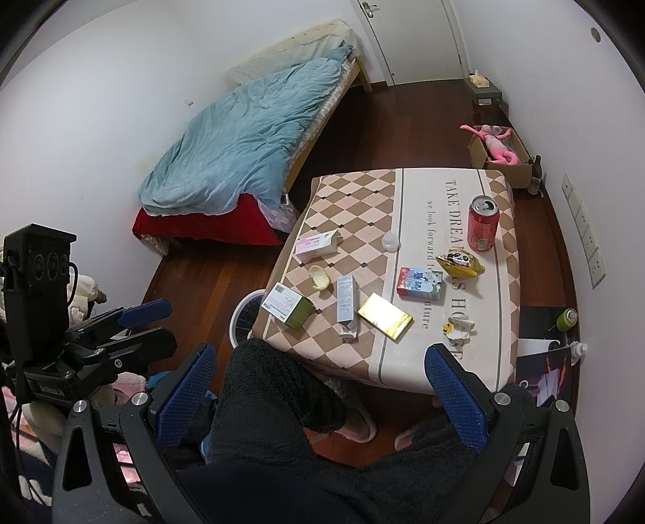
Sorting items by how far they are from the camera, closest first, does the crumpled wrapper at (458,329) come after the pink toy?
no
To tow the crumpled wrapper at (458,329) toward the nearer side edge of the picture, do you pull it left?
no
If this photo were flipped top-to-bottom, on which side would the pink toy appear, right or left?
right
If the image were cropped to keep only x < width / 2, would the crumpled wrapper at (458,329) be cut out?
yes
